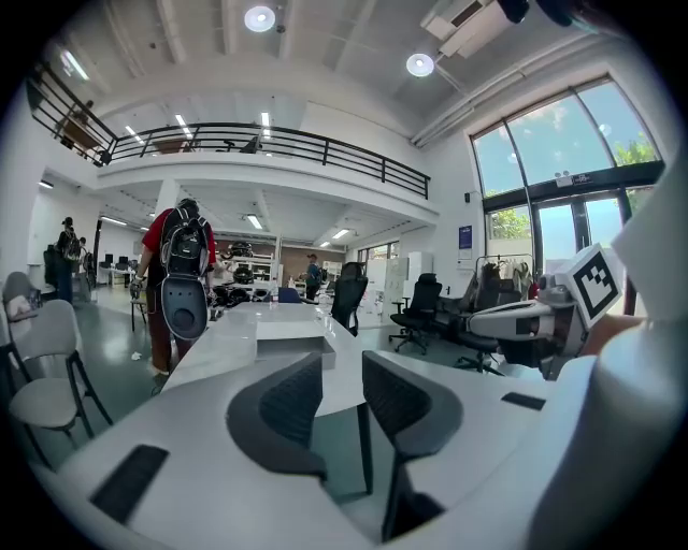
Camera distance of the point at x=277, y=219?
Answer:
about 447.2 centimetres
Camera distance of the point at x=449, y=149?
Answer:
about 283.2 centimetres
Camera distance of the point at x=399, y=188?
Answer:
about 294.6 centimetres
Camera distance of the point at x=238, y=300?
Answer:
about 225.8 centimetres
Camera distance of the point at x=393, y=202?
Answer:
about 297.8 centimetres
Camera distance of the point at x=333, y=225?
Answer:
about 465.6 centimetres
